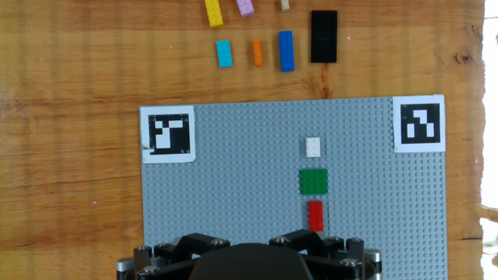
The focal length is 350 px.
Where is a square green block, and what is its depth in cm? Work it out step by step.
Location: (312, 176)
Edge pixels: (300, 182), (327, 181)
Apparent span = √((327 - 300)² + (182 - 181)²) = 27 px
Actual span ≈ 3.3 cm
Distance from the camera = focal length × actual span / apparent span = 350 × 3.3 / 27 = 42.8 cm
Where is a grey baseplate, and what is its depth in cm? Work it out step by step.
Location: (227, 195)
Edge pixels: (143, 192), (445, 188)
Apparent span = √((445 - 143)² + (192 - 188)²) = 302 px
Actual span ≈ 38.2 cm
Distance from the camera = focal length × actual span / apparent span = 350 × 38.2 / 302 = 44.3 cm
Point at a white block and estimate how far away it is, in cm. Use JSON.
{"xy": [312, 141], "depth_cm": 43.5}
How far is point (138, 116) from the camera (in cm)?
44.2
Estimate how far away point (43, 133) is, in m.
0.442
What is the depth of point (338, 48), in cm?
44.5
